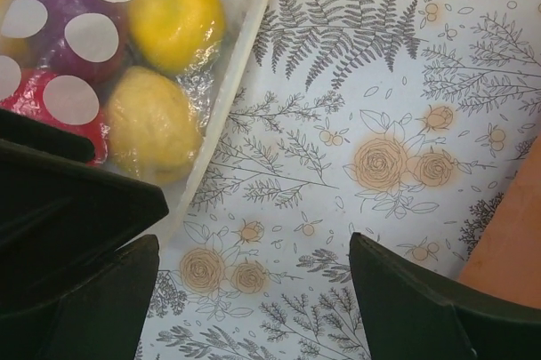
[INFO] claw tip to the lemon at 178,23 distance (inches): 7
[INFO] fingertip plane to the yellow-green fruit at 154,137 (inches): 4
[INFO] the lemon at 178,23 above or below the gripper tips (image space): above
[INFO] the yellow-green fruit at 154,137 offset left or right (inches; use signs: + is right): -3
